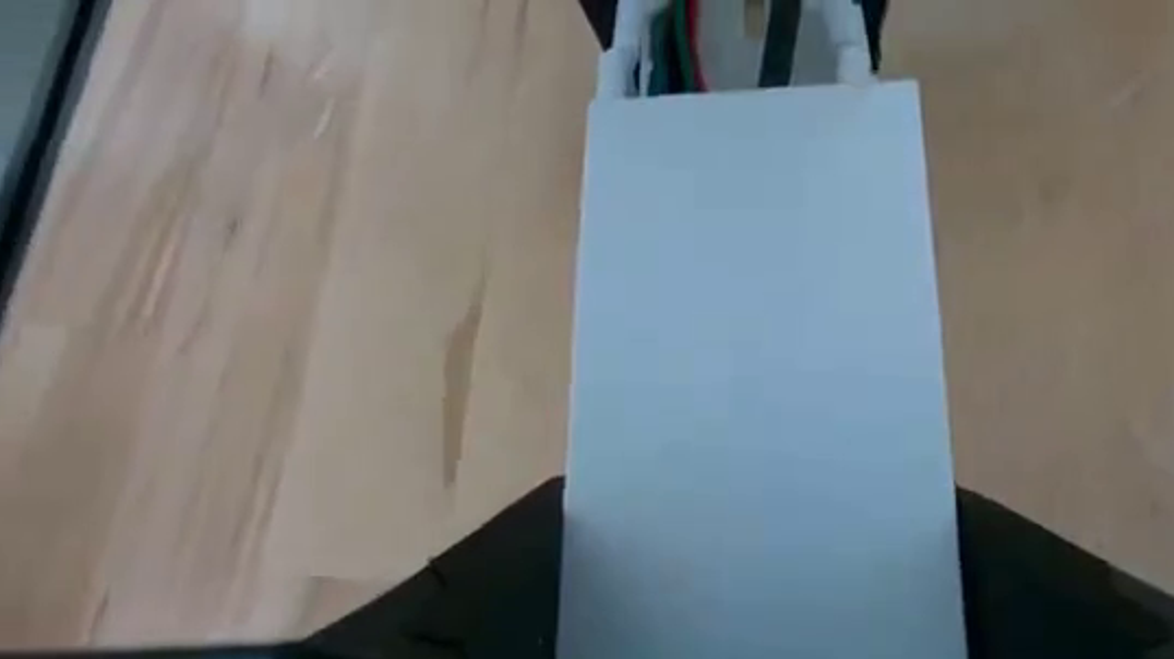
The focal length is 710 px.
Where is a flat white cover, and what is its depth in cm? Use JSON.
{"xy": [749, 393], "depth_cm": 8.8}
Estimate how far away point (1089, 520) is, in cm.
12.0
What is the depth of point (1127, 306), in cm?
12.8
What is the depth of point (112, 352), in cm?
17.1
